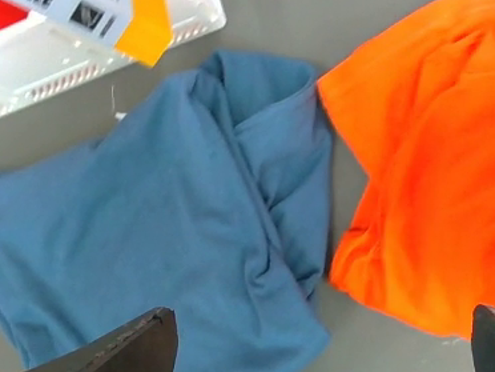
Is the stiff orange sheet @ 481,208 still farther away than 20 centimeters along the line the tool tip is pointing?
No
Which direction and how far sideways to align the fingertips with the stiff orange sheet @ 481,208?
Right by 8.8 centimeters
